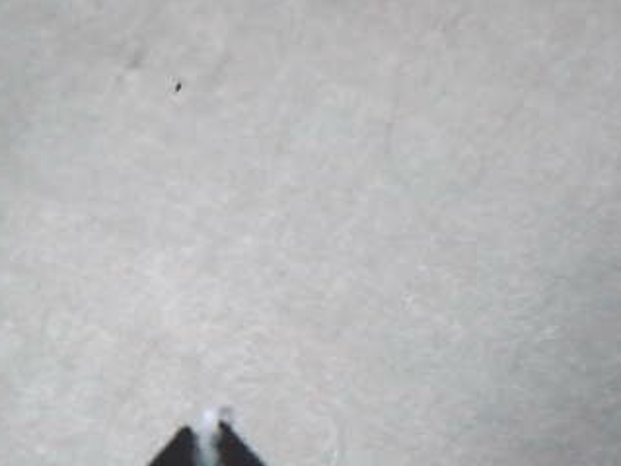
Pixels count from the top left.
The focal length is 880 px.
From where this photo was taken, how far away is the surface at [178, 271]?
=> Approximately 376 millimetres.
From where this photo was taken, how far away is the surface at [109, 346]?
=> Approximately 363 millimetres.
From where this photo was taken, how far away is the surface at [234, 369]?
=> Approximately 363 millimetres.
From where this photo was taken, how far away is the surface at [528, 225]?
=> Approximately 396 millimetres.
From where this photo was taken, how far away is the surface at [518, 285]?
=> Approximately 385 millimetres.
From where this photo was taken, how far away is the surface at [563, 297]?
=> Approximately 385 millimetres.
